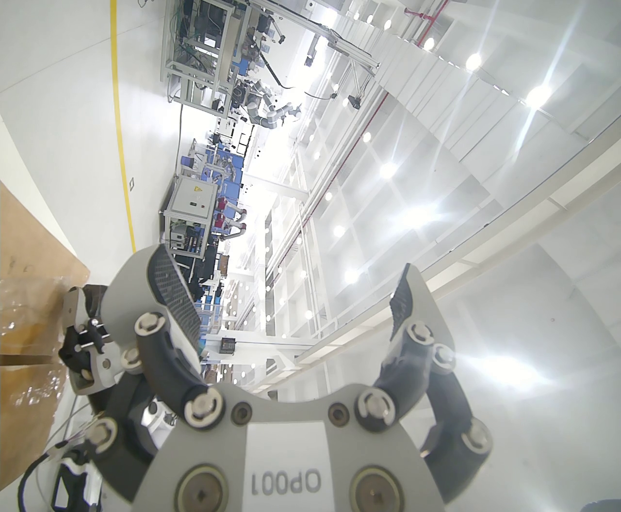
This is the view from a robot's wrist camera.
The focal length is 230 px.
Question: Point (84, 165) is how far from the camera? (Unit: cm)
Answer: 155.1

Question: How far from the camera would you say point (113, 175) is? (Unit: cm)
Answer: 206.1

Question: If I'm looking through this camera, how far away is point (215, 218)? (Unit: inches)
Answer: 188.6

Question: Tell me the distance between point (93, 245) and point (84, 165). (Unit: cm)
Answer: 75.2

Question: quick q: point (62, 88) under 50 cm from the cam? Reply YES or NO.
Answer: NO

